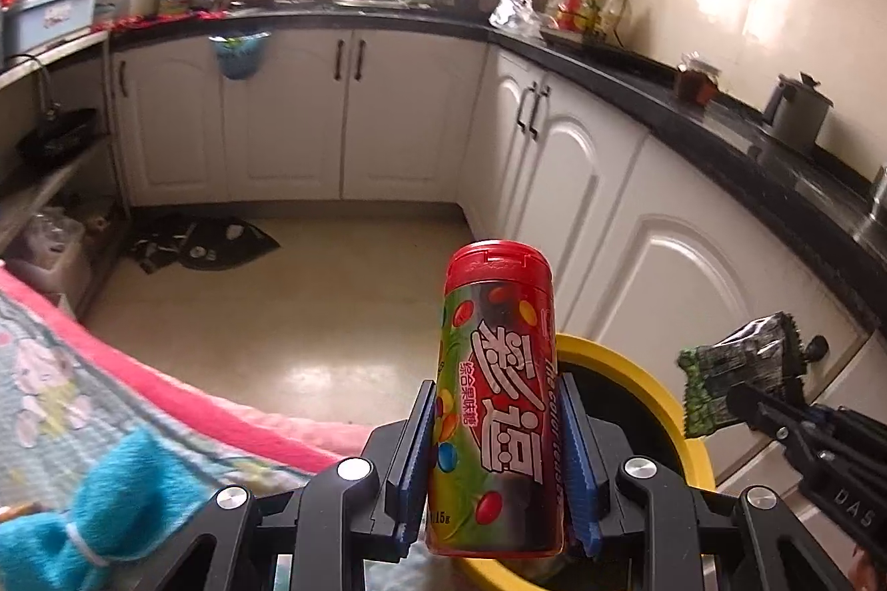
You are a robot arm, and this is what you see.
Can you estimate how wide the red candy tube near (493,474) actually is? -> Approximately 3.1 cm.
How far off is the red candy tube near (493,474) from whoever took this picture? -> Depth: 9.0 cm.
